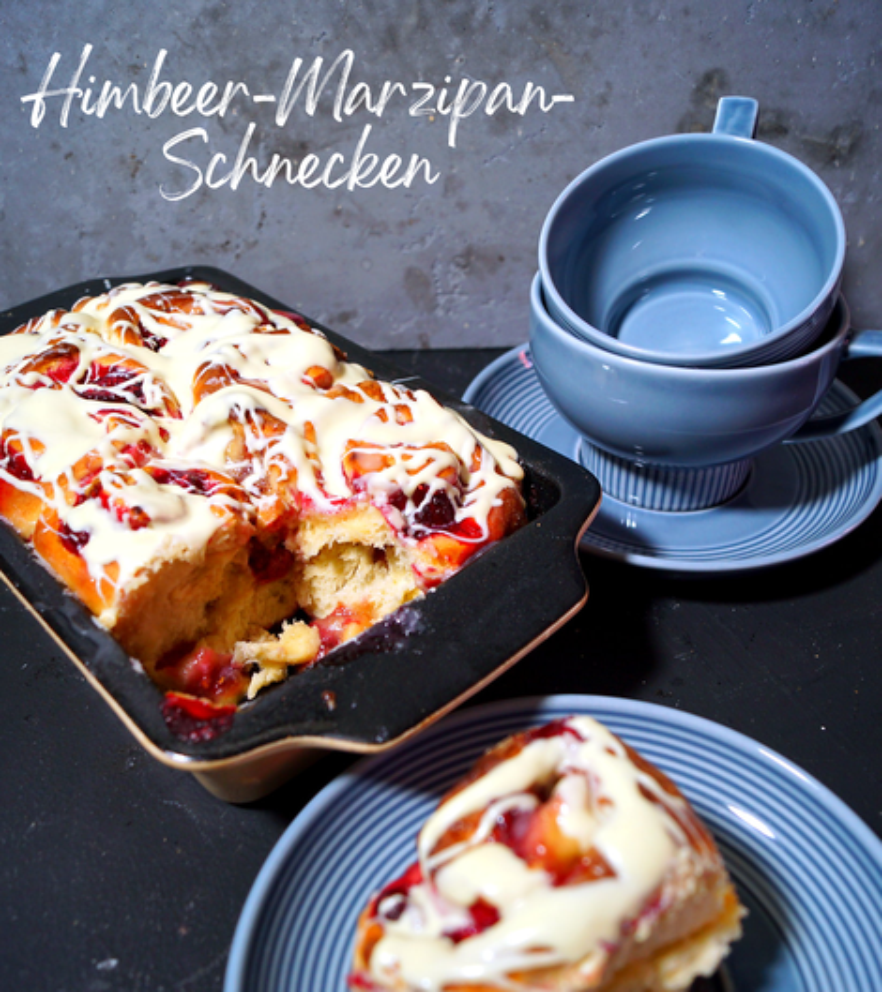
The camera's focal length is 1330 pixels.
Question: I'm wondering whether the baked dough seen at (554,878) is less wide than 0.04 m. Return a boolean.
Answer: false

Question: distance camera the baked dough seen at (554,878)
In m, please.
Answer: Depth: 0.273 m.

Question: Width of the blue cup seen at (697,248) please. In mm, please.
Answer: Close to 105 mm.

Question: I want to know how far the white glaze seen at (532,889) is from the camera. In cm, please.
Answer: Estimated at 27.2 cm.

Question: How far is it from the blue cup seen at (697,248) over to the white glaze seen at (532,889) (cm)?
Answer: My estimate is 27.5 cm.

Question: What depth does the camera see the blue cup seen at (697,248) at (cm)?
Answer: 47.5 cm or so.

